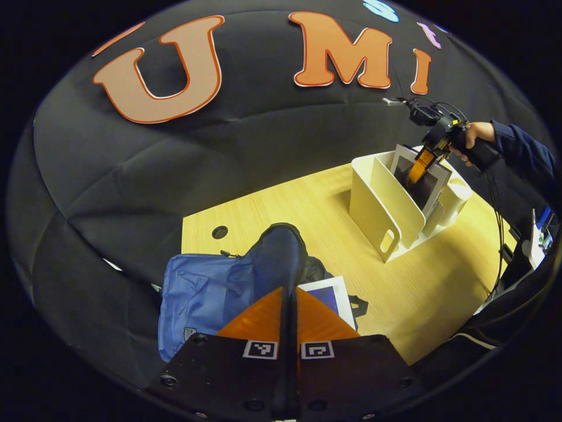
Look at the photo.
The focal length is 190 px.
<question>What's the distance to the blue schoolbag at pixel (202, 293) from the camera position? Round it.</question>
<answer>around 32 cm</answer>
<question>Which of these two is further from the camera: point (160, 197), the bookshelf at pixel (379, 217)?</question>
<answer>point (160, 197)</answer>
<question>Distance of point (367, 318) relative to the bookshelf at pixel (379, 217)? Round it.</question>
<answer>around 27 cm</answer>
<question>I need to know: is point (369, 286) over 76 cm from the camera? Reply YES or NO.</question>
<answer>NO</answer>
